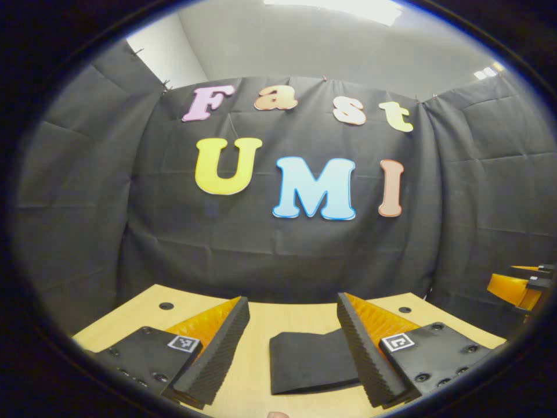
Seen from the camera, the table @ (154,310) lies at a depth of 43.4 cm.
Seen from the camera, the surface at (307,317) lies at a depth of 51.2 cm.
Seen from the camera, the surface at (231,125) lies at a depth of 87.7 cm.
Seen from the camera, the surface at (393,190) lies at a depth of 75.5 cm.
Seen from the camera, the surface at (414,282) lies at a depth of 71.5 cm.
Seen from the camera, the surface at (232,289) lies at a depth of 74.6 cm.
